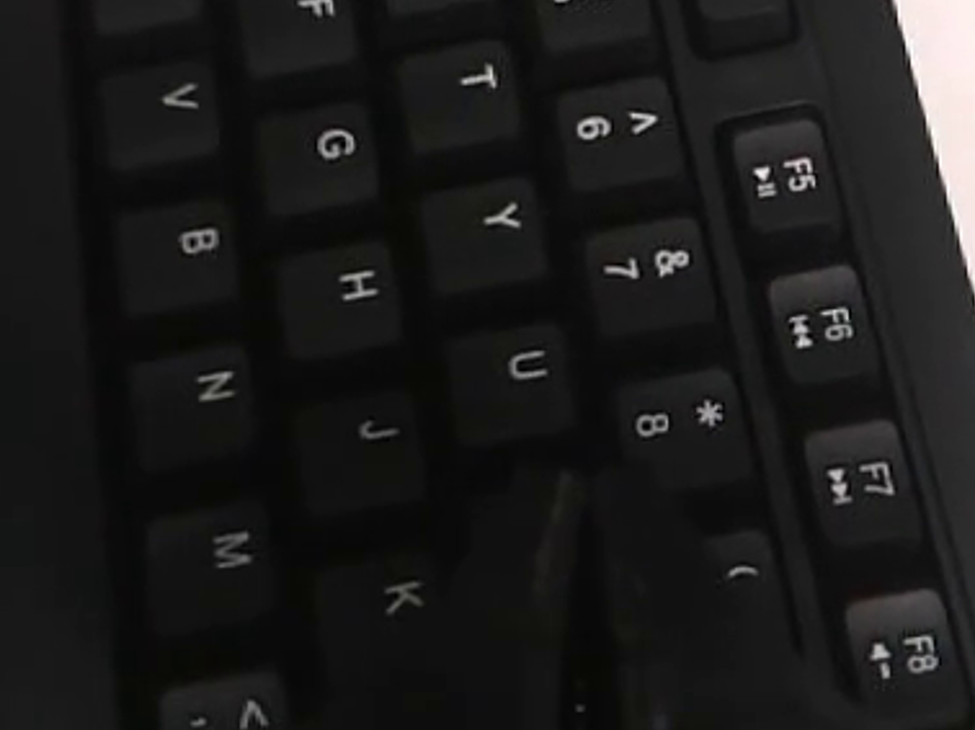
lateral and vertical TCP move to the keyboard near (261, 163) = Left 4 cm, up 3 cm
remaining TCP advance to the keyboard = 5 cm
